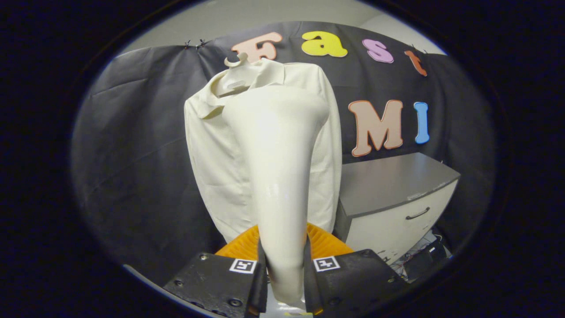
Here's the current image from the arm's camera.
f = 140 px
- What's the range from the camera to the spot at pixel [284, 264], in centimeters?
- Around 7.5 cm.
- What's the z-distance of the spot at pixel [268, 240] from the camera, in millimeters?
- Around 79 mm.
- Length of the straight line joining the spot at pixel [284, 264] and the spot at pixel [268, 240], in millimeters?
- Around 24 mm.
